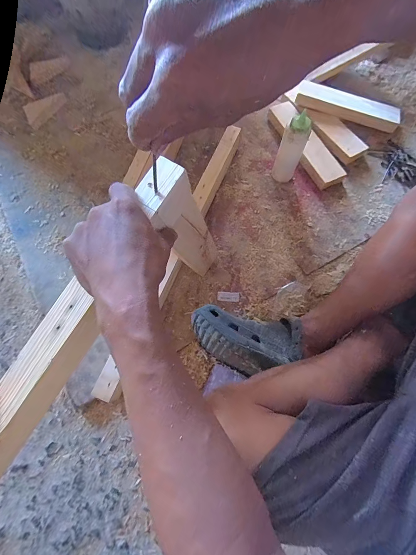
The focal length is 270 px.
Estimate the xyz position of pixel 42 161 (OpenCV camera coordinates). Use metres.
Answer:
(-0.444, -0.311, 0.719)

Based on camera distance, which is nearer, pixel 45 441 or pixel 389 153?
pixel 45 441

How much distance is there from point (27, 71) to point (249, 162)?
2.340 ft

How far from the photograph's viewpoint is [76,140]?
2.429 feet

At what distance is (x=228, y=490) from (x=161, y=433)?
63 millimetres

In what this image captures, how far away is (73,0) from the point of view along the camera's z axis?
2.417 ft

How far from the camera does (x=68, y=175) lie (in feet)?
2.32

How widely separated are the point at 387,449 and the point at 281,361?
17.8 cm

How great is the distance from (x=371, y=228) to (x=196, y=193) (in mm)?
432

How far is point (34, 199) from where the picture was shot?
682 mm

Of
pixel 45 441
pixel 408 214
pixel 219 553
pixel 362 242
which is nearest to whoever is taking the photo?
pixel 219 553

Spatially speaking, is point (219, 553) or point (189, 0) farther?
point (219, 553)

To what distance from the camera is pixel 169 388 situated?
21.5 centimetres

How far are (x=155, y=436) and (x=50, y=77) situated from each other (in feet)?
3.36

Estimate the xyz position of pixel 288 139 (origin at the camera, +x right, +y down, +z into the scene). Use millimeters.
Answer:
(177, -302, 589)

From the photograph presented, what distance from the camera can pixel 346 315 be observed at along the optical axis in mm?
501

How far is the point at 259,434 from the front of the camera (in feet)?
1.01

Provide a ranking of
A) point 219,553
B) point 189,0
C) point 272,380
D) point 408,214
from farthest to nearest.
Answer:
point 408,214
point 272,380
point 219,553
point 189,0

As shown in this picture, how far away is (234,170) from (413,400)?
24.16 inches

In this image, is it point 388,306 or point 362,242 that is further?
point 362,242

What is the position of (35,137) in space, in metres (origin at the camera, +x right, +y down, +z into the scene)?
(-0.478, -0.387, 0.745)

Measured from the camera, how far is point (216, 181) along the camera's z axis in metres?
0.60

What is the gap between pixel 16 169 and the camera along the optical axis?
710 mm
